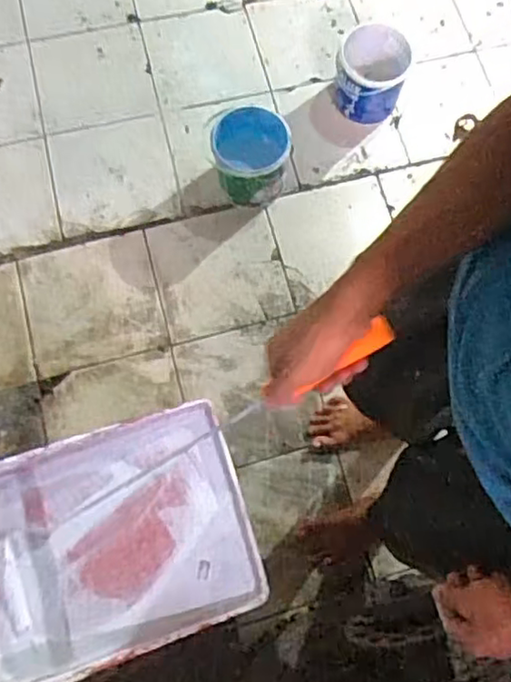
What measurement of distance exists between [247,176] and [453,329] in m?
0.947

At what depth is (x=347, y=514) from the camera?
54.84 inches

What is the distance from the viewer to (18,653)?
856mm

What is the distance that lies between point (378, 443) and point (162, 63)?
1.123 meters

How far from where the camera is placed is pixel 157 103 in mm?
1648

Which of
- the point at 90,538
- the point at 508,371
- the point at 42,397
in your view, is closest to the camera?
the point at 508,371

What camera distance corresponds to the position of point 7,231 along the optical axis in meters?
1.557

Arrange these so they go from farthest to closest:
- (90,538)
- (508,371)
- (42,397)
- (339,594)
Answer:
1. (42,397)
2. (339,594)
3. (90,538)
4. (508,371)

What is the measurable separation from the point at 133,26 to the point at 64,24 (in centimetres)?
22.3

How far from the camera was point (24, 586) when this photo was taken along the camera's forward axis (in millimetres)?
877

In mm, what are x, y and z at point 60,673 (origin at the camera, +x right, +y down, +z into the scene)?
(-235, 402, 846)

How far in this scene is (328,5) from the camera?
5.623 ft

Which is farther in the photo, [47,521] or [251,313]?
[251,313]

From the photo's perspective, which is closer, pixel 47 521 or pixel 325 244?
pixel 47 521

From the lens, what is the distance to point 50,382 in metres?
1.479

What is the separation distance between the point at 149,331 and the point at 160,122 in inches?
22.32

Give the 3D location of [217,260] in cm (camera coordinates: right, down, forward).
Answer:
(-8.7, -20.1, 152.8)

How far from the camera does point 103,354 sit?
4.855ft

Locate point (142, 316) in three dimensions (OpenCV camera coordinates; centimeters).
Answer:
(-25.7, -6.5, 149.5)

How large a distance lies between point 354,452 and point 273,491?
19.6cm

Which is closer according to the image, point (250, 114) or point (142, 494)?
point (142, 494)

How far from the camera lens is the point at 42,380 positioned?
4.854 ft

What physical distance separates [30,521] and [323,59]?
134.5 cm
